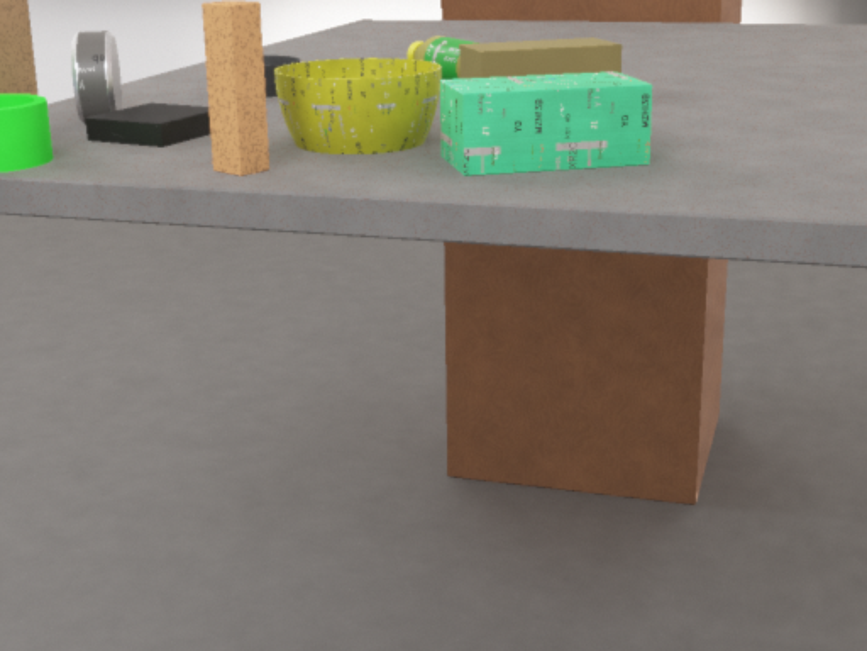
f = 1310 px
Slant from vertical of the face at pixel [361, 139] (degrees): 21
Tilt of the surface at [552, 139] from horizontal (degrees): 90
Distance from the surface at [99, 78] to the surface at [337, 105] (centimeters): 27
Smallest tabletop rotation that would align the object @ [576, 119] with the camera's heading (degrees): 78
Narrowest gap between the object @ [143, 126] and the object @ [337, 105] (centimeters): 8
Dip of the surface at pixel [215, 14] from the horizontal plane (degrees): 89
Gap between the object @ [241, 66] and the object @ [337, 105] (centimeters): 6
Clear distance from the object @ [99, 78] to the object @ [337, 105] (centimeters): 17
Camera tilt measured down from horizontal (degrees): 18
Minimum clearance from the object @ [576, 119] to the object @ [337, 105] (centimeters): 3
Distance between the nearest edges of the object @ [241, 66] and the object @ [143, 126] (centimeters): 11
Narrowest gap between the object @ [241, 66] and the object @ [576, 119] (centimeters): 14
